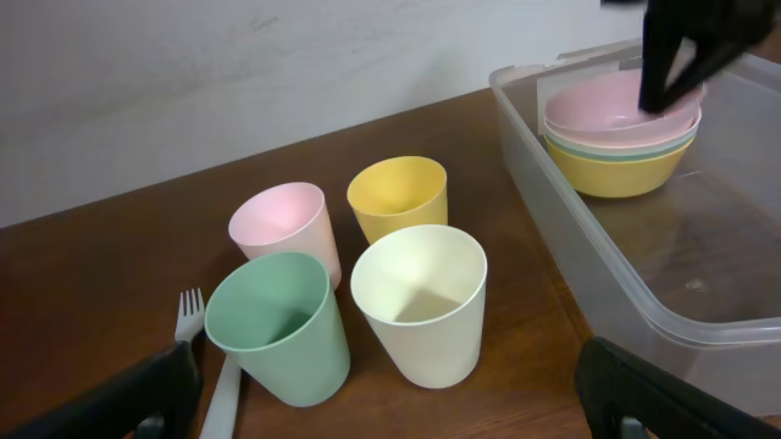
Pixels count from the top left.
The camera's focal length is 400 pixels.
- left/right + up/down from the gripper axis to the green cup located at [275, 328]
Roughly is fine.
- Left 0.09 m / down 0.13 m.
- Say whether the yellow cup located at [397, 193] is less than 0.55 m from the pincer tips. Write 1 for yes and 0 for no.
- 1
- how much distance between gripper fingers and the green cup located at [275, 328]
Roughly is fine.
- Approx. 0.22 m.
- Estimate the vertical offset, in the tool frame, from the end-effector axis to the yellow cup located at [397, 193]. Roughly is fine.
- Down 0.06 m.
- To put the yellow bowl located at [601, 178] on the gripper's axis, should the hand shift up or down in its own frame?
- Down.
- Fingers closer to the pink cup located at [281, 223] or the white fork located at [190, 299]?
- The pink cup.
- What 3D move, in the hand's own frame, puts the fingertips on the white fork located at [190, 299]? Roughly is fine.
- Left 0.19 m / down 0.16 m / forward 0.23 m.
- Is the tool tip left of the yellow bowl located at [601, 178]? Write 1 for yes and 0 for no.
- 1
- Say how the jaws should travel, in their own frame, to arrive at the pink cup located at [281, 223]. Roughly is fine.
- Left 0.10 m / down 0.08 m / forward 0.23 m.
